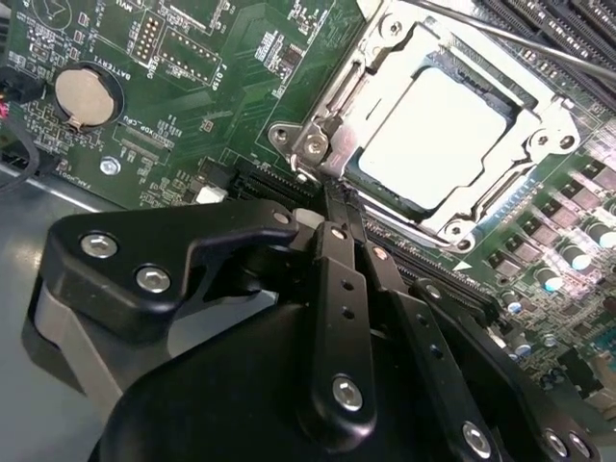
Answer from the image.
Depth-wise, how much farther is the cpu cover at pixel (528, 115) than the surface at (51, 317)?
2.4 inches.
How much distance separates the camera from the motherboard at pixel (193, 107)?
5.5 inches.
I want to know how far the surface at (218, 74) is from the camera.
5.2 inches.
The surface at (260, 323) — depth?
3.1 inches.
